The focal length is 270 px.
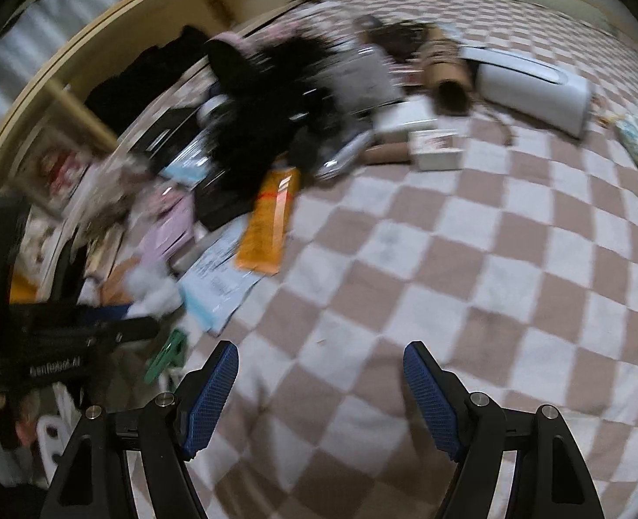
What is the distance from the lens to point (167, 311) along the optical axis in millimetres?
181

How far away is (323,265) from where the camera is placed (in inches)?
7.21

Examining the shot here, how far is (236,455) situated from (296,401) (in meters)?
0.059

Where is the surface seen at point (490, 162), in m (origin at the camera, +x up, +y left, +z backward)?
(0.080, -0.137, -0.175)

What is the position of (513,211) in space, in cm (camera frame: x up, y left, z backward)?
(3.5, -13.3, -14.9)

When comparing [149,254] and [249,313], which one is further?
[149,254]

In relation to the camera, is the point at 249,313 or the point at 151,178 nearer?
the point at 249,313

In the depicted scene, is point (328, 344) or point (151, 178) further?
point (151, 178)

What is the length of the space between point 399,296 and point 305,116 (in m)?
0.147

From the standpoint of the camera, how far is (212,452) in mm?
138

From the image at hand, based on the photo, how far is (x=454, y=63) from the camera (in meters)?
0.188

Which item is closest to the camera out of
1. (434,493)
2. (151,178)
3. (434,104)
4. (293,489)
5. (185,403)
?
(185,403)

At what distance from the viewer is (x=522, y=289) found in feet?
0.409

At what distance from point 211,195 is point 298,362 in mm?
169

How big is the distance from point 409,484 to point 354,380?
69mm

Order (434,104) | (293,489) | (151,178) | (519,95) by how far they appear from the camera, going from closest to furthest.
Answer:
1. (293,489)
2. (519,95)
3. (434,104)
4. (151,178)

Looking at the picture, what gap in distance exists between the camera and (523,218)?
0.144 metres

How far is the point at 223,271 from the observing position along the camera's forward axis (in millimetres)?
202

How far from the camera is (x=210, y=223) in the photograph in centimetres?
23.0

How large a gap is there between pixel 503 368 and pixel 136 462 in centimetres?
27.8

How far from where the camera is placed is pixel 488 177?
169 mm

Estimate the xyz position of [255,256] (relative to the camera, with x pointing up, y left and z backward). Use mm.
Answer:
(2, 47, -198)
